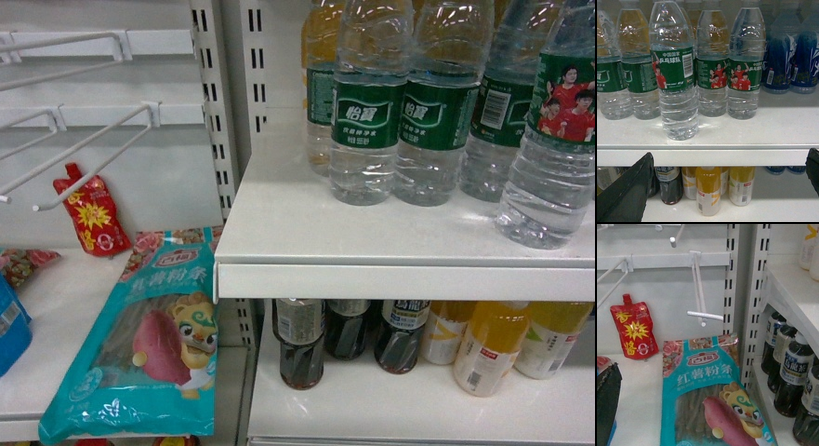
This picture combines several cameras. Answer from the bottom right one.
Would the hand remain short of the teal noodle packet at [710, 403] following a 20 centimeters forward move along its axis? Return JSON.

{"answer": true}

